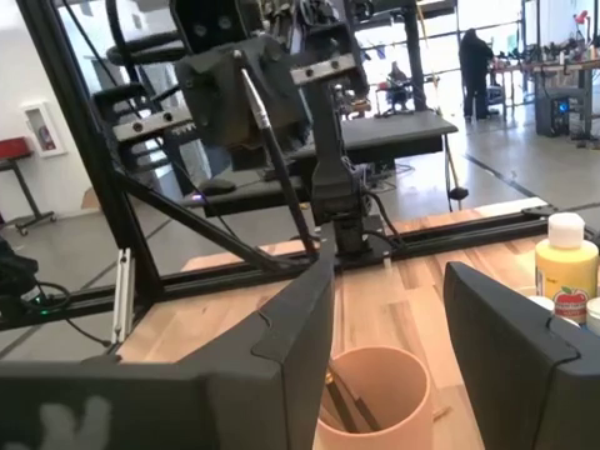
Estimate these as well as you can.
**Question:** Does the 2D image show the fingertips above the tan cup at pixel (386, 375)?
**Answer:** yes

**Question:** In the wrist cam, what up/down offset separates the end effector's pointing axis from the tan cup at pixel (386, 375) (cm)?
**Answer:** 14.3 down

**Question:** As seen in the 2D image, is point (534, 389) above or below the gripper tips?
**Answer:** below

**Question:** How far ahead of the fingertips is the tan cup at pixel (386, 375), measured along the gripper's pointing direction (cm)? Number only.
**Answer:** 13.5

